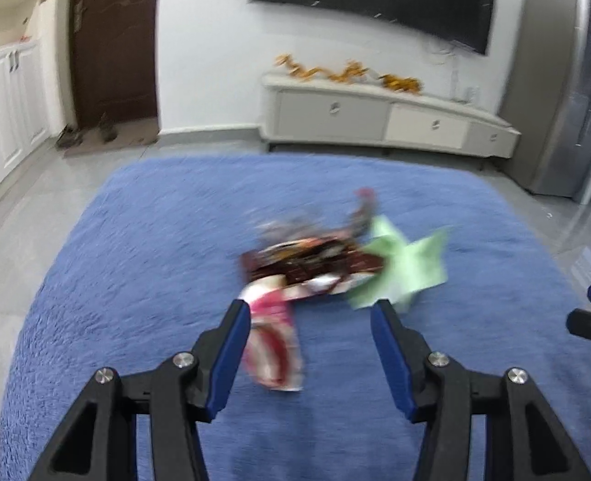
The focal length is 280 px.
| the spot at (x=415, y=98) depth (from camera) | 133.1 cm |
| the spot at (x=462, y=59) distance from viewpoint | 137.9 cm |
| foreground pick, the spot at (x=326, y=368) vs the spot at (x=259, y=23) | the spot at (x=326, y=368) |
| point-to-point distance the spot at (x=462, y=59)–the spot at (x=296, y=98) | 128.2 cm |
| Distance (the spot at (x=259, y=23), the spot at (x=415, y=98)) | 95.2 cm |
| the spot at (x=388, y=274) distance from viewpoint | 19.5 cm |
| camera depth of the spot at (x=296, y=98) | 119.4 cm |
